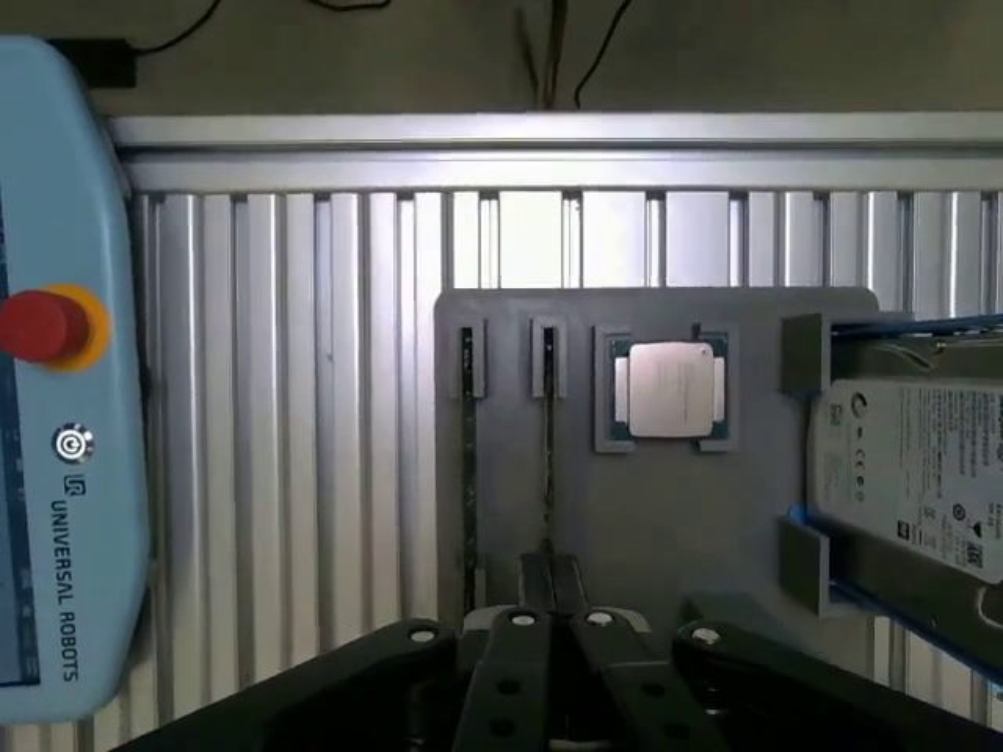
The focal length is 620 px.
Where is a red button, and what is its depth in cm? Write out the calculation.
Location: (43, 325)
Edges: (44, 292), (44, 362)
Apparent size = 362 − 292 = 70 px
Real size ≈ 2.8 cm
Distance = focal length × real size ÷ apparent size = 620 × 2.8 ÷ 70 = 24.8 cm
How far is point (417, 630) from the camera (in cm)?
10.3
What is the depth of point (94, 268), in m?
0.255
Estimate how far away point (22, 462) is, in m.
0.262
